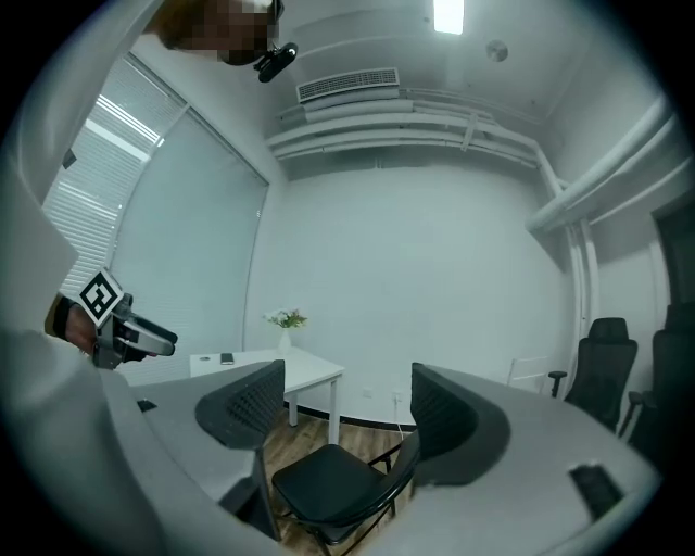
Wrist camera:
Depth of the spot at (361, 175) from the viewer? No need to be exact.
5 feet

Compare the spot at (264, 357) with the spot at (477, 176): which one is closer to the camera?
the spot at (264, 357)

Need depth of the spot at (437, 160) from the camera. No need to be exact.
5 feet

how far away is the spot at (381, 147) from the spot at (437, 160)
No need to be exact.
2 feet

Measure the spot at (477, 176) to the spot at (361, 175), straight line. No need to be exact.
4 feet

Not the pixel distance, the real one: how far is the spot at (400, 172) from the spot at (264, 357)? No need to be exact.
7 feet

From the camera's point of view, is the spot at (381, 147) more than 10 feet away?
no

